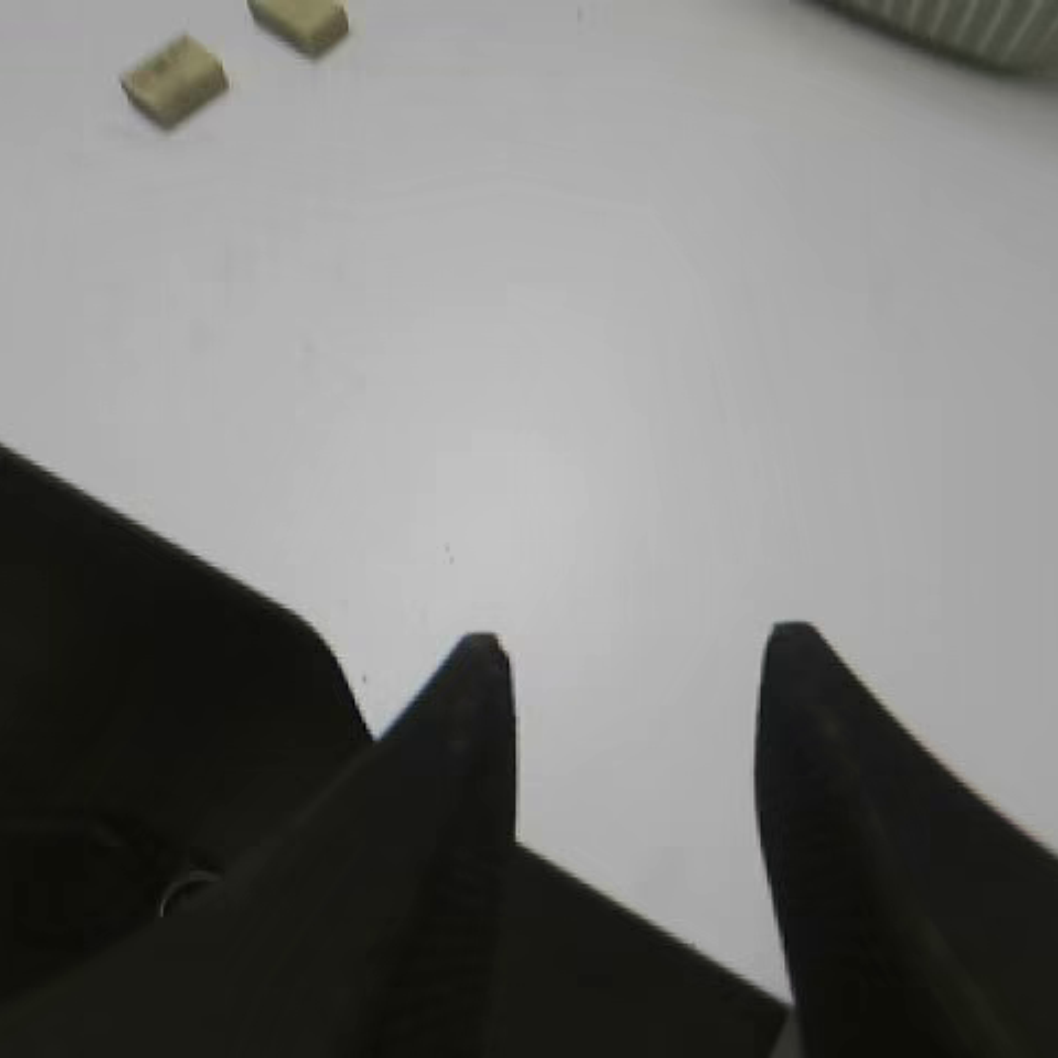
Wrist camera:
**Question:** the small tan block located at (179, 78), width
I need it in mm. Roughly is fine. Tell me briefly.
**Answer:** About 33 millimeters across.

